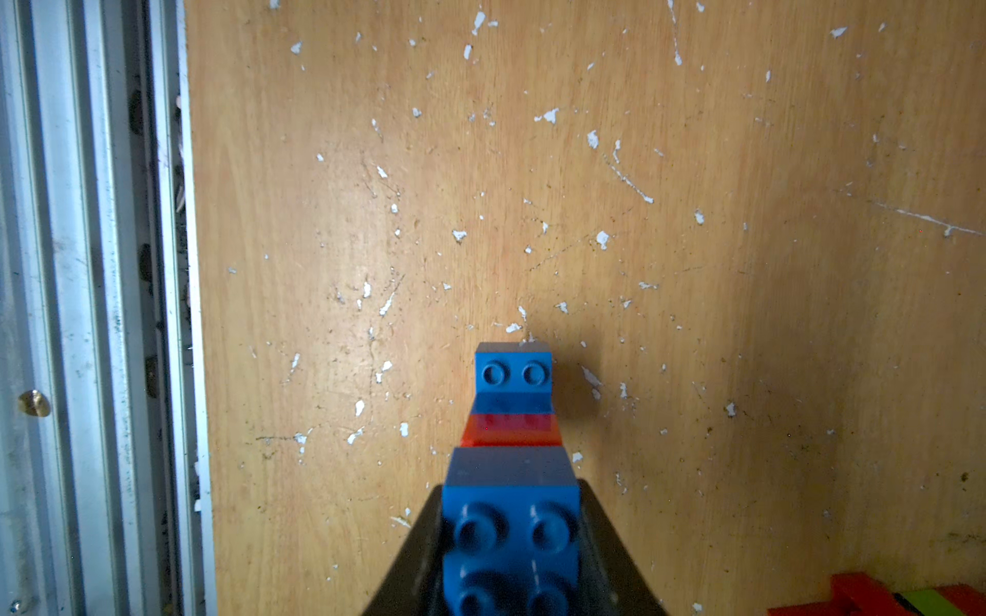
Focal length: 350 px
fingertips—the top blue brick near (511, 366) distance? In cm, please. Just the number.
4.7

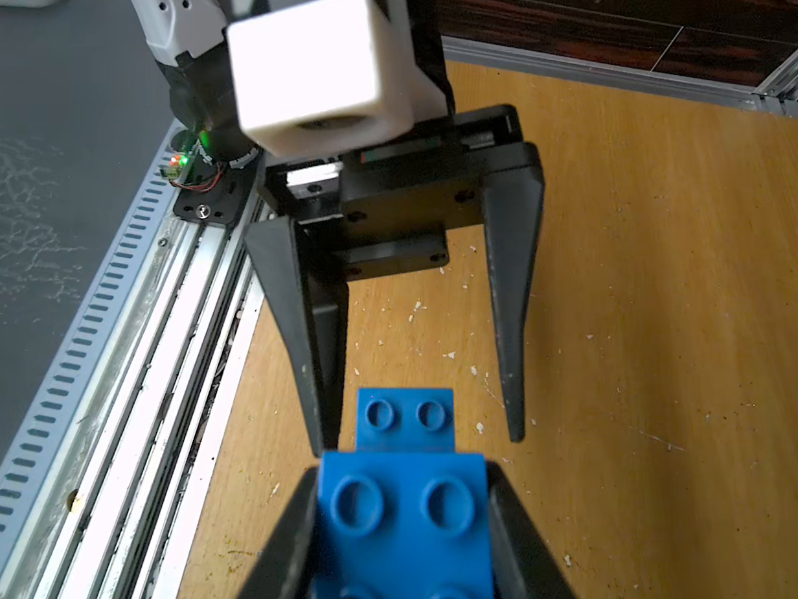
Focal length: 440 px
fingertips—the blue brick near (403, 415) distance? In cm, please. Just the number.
1.5

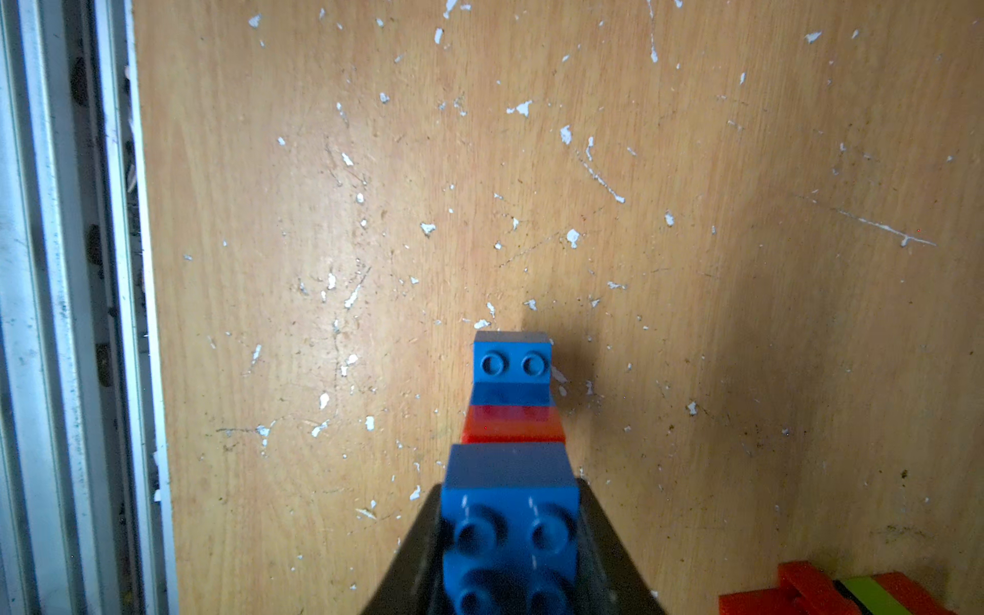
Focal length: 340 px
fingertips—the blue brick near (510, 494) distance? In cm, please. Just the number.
2.4

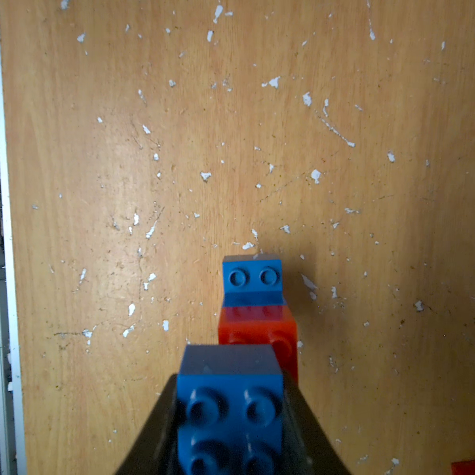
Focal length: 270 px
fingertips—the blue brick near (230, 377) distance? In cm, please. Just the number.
2.4

